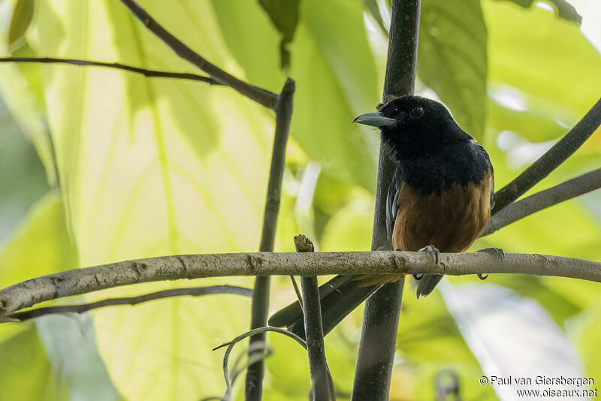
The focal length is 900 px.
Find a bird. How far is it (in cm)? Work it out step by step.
Location: (415, 199)
Opposite edges: (327, 332), (460, 127)
Span in the image = √((460 − 327)² + (332 − 127)²) = 244 px
Real span ≈ 12.3 cm
Distance = focal length × real span ÷ span in the image = 900 × 12.3 ÷ 244 = 45.4 cm
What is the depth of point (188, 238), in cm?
40.1
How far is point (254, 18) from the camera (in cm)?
41.3
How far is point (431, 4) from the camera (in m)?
0.40
